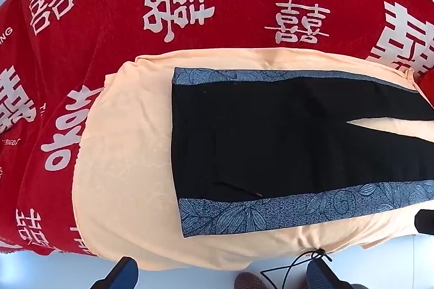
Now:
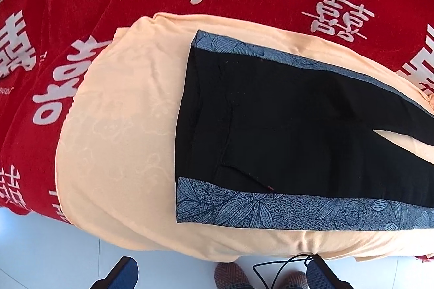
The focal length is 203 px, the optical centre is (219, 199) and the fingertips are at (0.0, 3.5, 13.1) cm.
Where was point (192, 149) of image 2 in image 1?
[186, 173]
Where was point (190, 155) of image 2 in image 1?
[184, 178]
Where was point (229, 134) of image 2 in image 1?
[214, 155]
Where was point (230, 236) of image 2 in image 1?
[233, 244]
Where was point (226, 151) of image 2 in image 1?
[215, 170]
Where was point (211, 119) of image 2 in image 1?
[197, 145]
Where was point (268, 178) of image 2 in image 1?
[256, 186]
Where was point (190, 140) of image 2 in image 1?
[183, 166]
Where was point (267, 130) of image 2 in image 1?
[248, 145]
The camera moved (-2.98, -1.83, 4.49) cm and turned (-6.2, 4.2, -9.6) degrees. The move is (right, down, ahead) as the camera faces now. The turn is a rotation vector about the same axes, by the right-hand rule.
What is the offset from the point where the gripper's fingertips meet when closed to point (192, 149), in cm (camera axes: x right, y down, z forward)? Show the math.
Match in image 1: (186, 173)
Lens distortion: small
Corrected for the turn = (186, 173) rotated by (6.2, -4.2, 9.6) degrees = (177, 143)
Shift in x = 177 − 192 = -15 px
Pixels from centre = 177 − 219 = -42 px
Depth = (focal length × move right − pixels from centre × move ahead) / shift = (203 × (-2.98) − (-42) × 4.49) / (-15) = (-604.94 − (-188.58)) / (-15) = -416.36 / (-15) = 27.8 cm
Right of the camera ≈ -3.8 cm
Down from the camera ≈ -7.1 cm
From the fingertips = (right, down, depth) − fingertips = (-3.8, -7.1, 27.8) − (0.0, 3.5, 13.1) = (-3.8, -10.6, 14.7) cm
Between the fingers? no
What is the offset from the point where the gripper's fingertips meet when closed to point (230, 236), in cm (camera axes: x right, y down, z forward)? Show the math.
Match in image 1: (233, 244)
Lens distortion: small
Corrected for the turn = (233, 244) rotated by (6.2, -4.2, 9.6) degrees = (212, 222)
Shift in x = 212 − 230 = -18 px
Pixels from centre = 212 − 219 = -7 px
Depth = (focal length × move right − pixels from centre × move ahead) / shift = (203 × (-2.98) − (-7) × 4.49) / (-18) = (-604.94 − (-31.43)) / (-18) = -573.51 / (-18) = 31.9 cm
Right of the camera = (x − centre x) × depth / focal length = (230 − 219) × 31.9 / 203 = 1.7 cm
Down from the camera = (y − centre y) × depth / focal length = (236 − 199) × 31.9 / 203 = 5.8 cm
From the fingertips = (right, down, depth) − fingertips = (1.7, 5.8, 31.9) − (0.0, 3.5, 13.1) = (1.7, 2.3, 18.8) cm
Between the fingers? no
